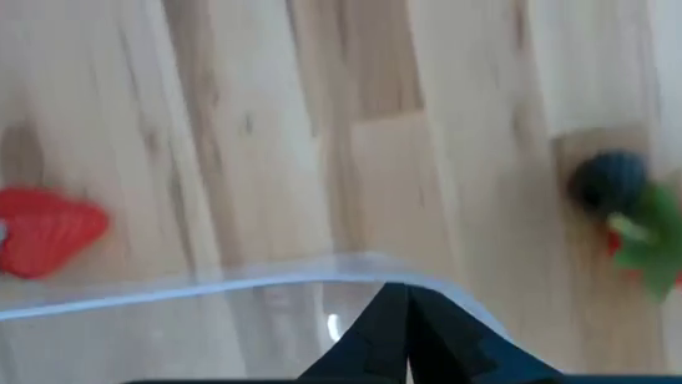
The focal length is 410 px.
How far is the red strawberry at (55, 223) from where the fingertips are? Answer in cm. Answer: Around 13.0 cm to the red strawberry at (55, 223).
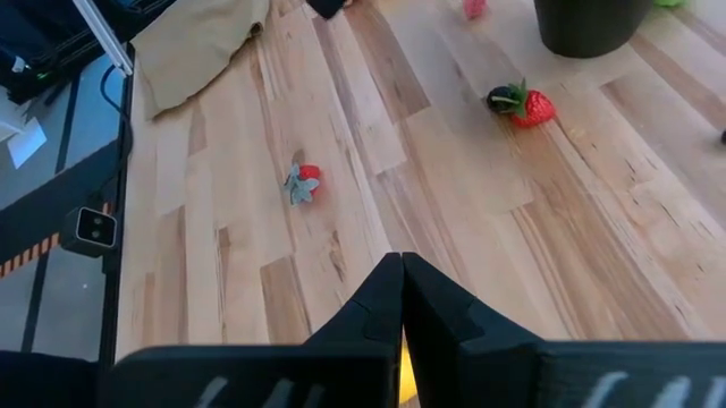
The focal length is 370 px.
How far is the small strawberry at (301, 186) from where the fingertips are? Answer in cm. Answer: Around 26.3 cm to the small strawberry at (301, 186).
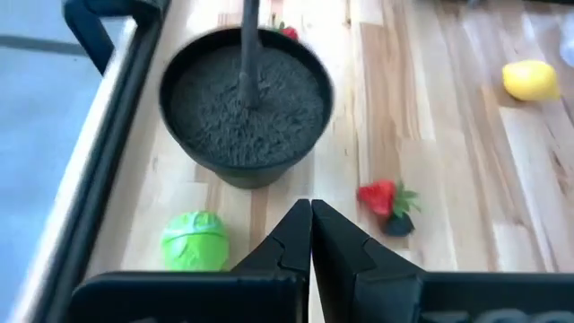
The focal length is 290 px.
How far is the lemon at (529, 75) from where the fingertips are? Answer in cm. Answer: Around 35.0 cm to the lemon at (529, 75).
